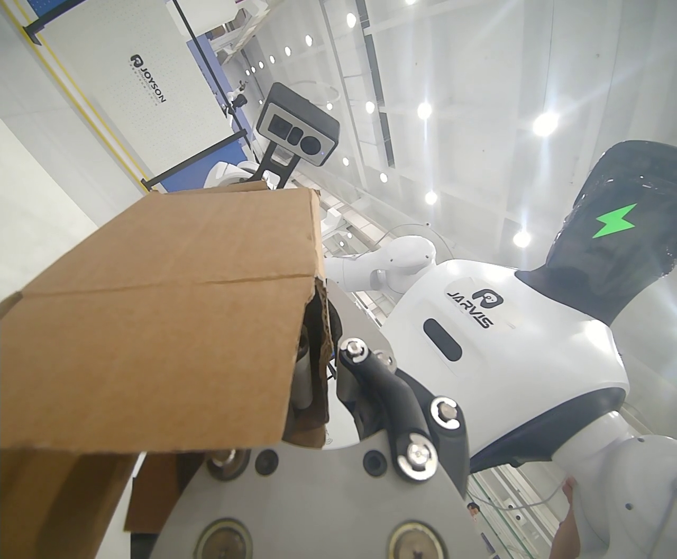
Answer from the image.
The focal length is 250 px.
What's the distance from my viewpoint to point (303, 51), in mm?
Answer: 5200
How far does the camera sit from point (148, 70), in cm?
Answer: 202
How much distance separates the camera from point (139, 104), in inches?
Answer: 85
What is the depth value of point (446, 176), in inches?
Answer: 180
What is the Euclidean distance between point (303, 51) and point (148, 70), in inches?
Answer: 182
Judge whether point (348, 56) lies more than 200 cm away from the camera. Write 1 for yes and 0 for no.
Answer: 1
